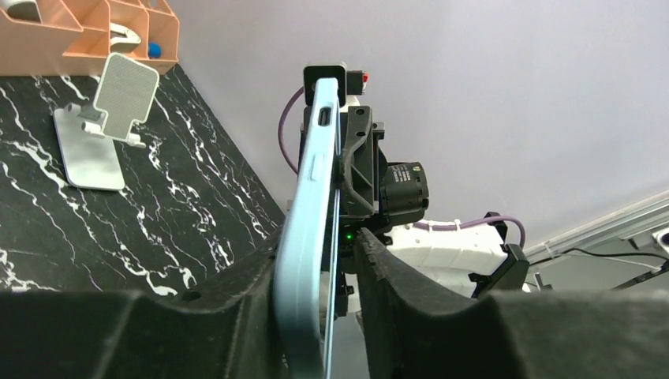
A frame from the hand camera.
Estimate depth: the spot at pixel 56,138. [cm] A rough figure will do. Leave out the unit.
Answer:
40
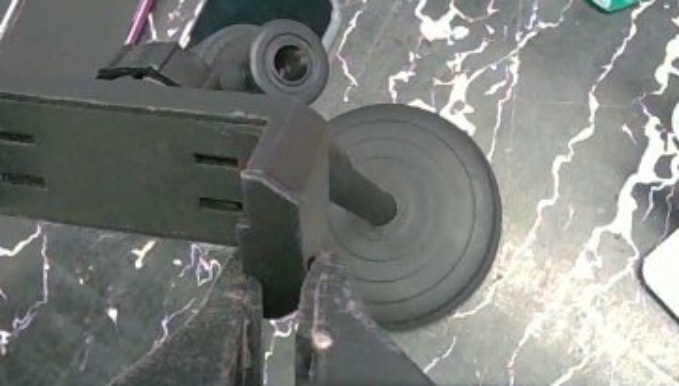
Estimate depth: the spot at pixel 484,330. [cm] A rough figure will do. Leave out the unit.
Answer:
40
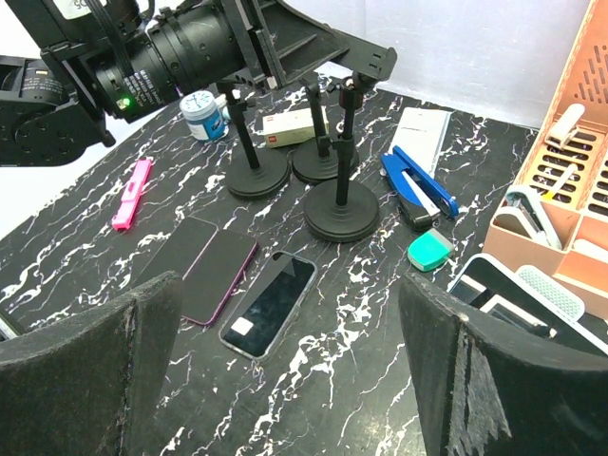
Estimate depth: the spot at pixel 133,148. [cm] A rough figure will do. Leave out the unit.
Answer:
82
